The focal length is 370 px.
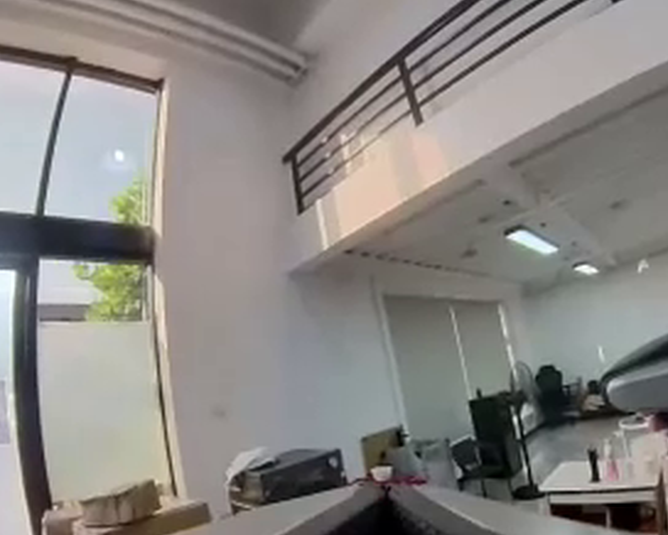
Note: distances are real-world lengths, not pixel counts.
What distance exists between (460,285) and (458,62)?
3670 mm

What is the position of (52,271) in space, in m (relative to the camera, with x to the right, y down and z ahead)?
(-2.150, -0.013, 2.545)

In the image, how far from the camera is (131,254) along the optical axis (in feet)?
9.574

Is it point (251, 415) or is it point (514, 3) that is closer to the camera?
point (514, 3)

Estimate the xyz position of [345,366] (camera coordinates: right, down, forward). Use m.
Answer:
(0.099, 0.994, 3.614)

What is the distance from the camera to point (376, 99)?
3050 millimetres

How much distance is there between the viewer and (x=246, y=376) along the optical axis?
2948 mm

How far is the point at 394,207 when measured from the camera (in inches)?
101.67

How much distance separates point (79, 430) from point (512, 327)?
5995 millimetres

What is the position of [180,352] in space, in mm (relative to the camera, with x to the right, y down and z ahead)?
(-1169, 622, 2697)

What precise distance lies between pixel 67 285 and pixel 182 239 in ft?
3.192

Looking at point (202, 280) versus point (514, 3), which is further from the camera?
point (202, 280)

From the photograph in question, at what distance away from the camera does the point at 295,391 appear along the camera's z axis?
317.2cm

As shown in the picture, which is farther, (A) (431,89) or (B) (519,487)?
(B) (519,487)

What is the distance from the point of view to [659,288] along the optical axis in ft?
14.583

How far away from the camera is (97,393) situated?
244.9 centimetres

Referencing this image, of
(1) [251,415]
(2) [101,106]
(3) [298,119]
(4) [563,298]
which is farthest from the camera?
(4) [563,298]

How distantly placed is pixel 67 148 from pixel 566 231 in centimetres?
525.4

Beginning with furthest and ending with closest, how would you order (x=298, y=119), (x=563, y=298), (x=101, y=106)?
(x=563, y=298) > (x=298, y=119) > (x=101, y=106)

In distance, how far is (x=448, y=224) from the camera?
3638 mm

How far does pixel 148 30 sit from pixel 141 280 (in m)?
2.496

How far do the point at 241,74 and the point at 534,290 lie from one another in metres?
5.623

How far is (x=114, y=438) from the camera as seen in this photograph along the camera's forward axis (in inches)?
94.41
